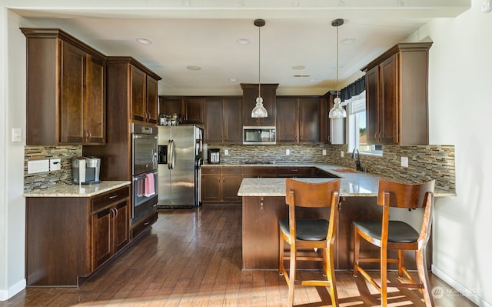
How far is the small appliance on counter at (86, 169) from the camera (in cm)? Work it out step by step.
Edge pixels: (72, 170), (100, 170)
True size ≈ 30.3 cm
Apparent size = 100 − 72 = 28 px
Focal length ≈ 250 px
Depth = focal length × true size ÷ apparent size = 250 × 30.3 ÷ 28 = 270.5 cm
